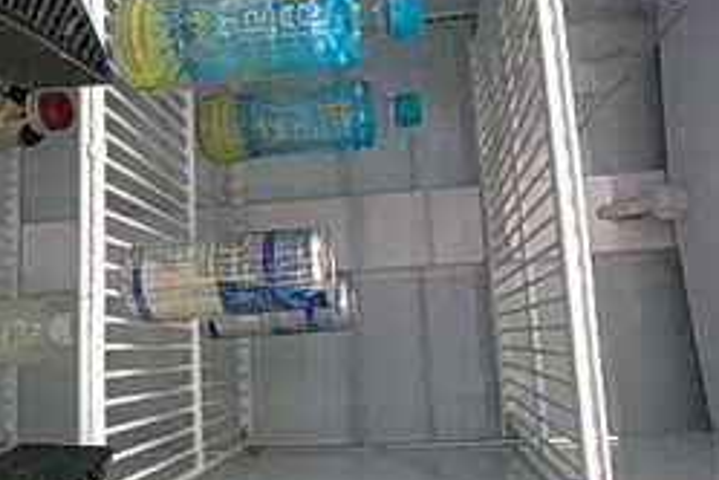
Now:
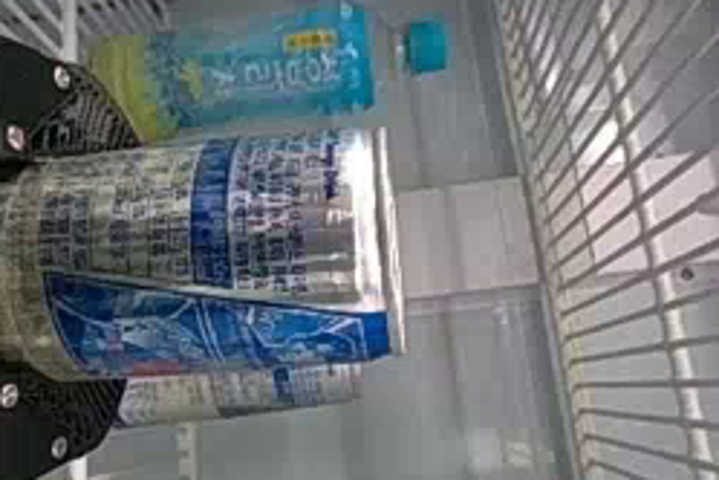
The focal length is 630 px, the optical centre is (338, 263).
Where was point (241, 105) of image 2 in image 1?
[289, 146]
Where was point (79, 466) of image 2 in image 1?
[197, 356]
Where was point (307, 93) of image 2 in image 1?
[332, 141]
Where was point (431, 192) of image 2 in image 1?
[417, 193]
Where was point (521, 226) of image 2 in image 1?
[476, 222]
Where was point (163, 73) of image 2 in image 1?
[243, 125]
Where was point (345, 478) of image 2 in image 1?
[347, 382]
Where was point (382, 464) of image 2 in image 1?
[372, 374]
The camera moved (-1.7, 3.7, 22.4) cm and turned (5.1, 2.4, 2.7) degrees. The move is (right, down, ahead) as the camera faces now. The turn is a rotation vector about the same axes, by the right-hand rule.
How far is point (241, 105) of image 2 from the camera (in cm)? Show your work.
In image 1: (289, 146)
Lens distortion: small
Corrected for the turn = (289, 146) rotated by (-5.1, -2.4, -2.7) degrees = (259, 206)
Disparity in y = 206 − 105 = 101 px
Pixels from centre = 206 − 263 = -57 px
Depth = (focal length × move down − pixels from centre × move ahead) ÷ disparity = (630 × 3.7 − (-57) × 22.4) ÷ 101 = (2331 − (-1276.8)) ÷ 101 = 3607.8 ÷ 101 = 35.7 cm
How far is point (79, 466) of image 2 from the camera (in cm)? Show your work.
In image 1: (197, 356)
Lens distortion: small
Corrected for the turn = (197, 356) rotated by (-5.1, -2.4, -2.7) degrees = (172, 423)
Disparity in x = 172 − 79 = 93 px
Pixels from centre = 172 − 338 = -166 px
Depth = (focal length × move right − pixels from centre × move ahead) ÷ disparity = (630 × (-1.7) − (-166) × 22.4) ÷ 93 = (-1071 − (-3718.4)) ÷ 93 = 2647.4 ÷ 93 = 28.5 cm
